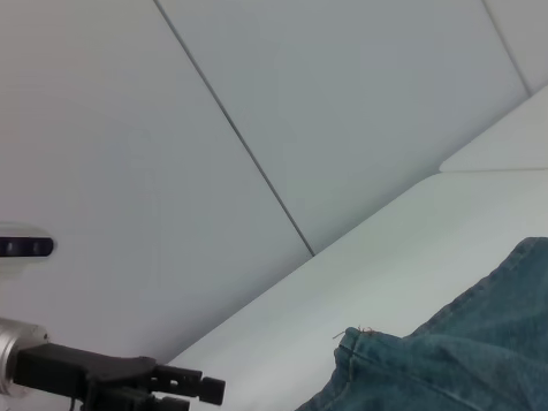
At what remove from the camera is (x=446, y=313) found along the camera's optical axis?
55.2 centimetres

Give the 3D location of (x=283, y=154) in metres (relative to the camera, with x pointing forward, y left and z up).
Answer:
(0.881, -0.012, 0.064)

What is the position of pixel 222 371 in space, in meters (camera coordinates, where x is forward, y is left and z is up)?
(0.715, 0.052, -0.169)

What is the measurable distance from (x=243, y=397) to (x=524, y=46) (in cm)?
64.4

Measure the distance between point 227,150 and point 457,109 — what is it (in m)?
0.328

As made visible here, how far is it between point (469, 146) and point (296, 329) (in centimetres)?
39.2

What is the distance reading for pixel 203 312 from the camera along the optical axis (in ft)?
2.832

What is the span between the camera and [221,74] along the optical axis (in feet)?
2.783

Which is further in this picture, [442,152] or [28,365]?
[442,152]

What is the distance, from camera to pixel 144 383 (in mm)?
506

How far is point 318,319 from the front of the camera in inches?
27.35

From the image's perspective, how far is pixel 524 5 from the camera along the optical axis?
0.965 metres

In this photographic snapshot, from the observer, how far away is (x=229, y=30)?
84.6 centimetres

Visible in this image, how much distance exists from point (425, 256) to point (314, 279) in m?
0.161

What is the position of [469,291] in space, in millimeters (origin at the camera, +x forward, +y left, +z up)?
(561, -157, -70)

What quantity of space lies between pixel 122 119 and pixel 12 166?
13.1 centimetres

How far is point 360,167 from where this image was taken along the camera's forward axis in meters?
0.913

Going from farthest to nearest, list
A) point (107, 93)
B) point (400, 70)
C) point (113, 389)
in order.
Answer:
point (400, 70), point (107, 93), point (113, 389)

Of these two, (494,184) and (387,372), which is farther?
(494,184)

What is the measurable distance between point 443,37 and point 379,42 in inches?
3.76

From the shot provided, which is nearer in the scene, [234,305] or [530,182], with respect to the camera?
[530,182]

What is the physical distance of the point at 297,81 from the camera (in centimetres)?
87.7

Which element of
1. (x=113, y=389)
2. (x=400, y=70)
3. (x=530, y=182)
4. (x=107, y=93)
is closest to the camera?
(x=113, y=389)
